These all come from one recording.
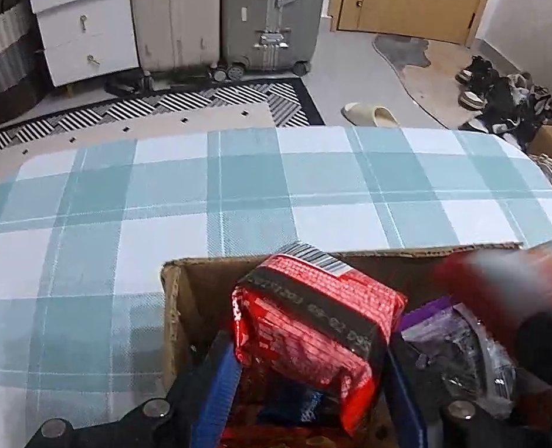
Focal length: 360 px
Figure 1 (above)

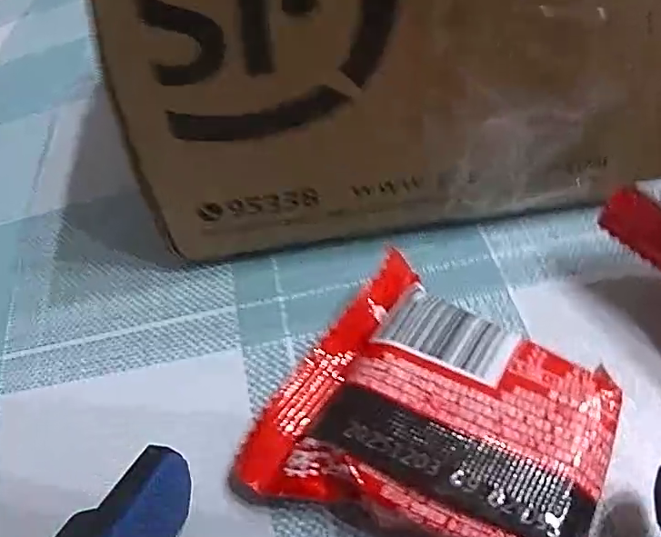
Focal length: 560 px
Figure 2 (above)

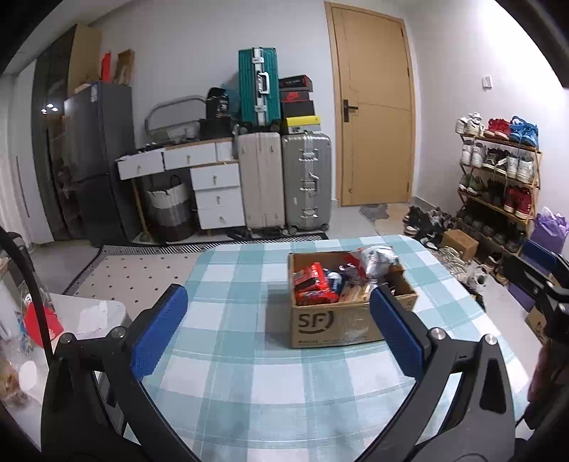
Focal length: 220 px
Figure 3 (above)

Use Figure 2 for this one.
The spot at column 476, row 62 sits 12 centimetres from the camera.
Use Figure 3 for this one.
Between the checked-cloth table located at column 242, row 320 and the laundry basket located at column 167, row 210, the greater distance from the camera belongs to the laundry basket.
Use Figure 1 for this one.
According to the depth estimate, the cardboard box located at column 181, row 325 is 17 centimetres from the camera.
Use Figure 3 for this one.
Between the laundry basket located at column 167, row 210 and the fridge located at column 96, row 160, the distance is 89 centimetres.
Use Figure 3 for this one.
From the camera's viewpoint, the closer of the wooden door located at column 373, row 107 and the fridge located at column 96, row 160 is the fridge.
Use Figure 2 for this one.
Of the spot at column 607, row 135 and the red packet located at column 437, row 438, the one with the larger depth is the spot at column 607, row 135.
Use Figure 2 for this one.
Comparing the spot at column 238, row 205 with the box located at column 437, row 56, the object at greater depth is the spot at column 238, row 205.
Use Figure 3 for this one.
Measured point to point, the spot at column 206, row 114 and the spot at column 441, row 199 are 264 centimetres apart.
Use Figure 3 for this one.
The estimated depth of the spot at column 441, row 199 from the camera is 204 centimetres.
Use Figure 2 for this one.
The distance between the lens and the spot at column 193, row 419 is 14 centimetres.
